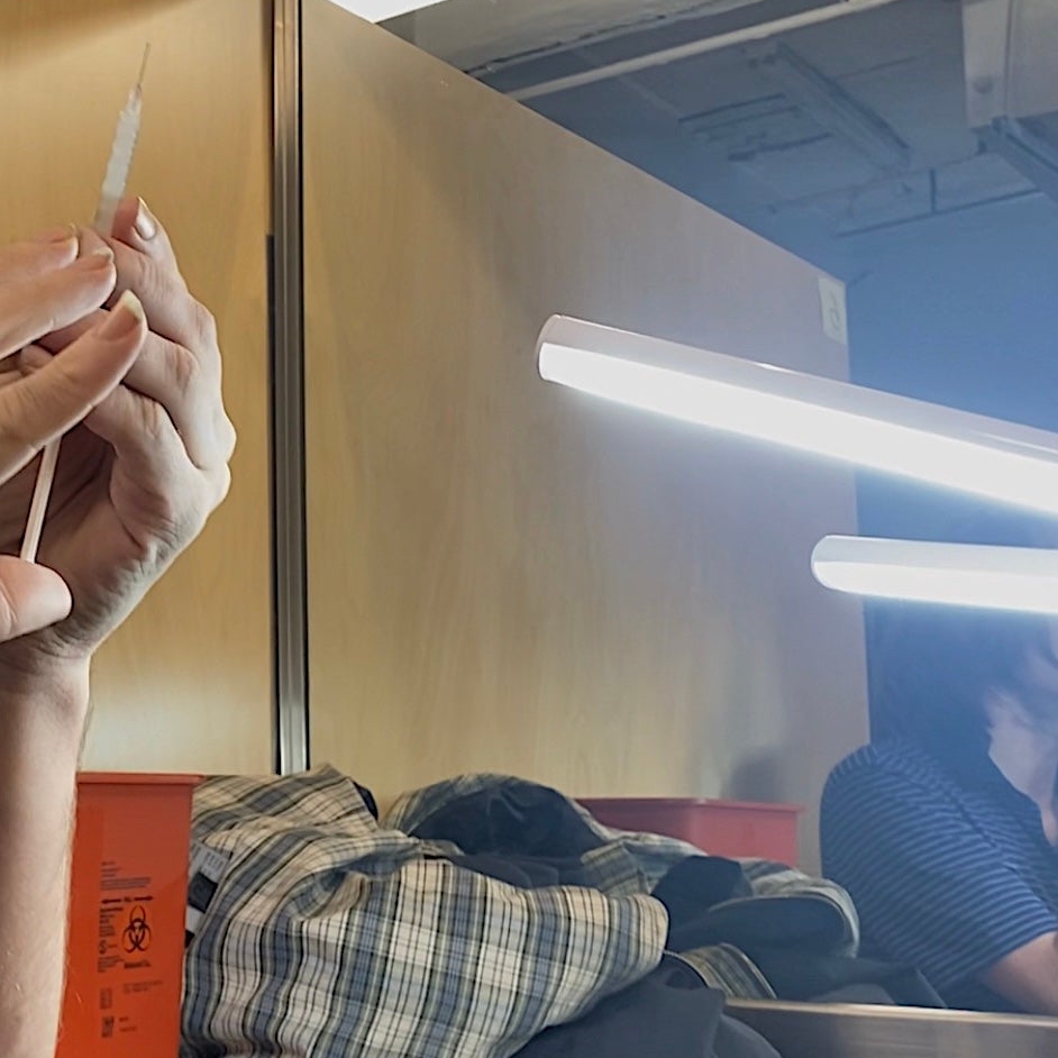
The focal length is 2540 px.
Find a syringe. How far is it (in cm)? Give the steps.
Position in the image: (103, 227)
Endpoints: (24, 558), (149, 45)
Apparent size = sqrt((149 - 24)^2 + (558 - 45)^2) = 528 px
Real size: about 20.0 cm
Distance = focal length * real size / apparent size = 2540 * 20.0 / 528 = 96.2 cm
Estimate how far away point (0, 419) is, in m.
0.81
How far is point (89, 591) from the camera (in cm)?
101.8
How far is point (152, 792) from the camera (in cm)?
147.3
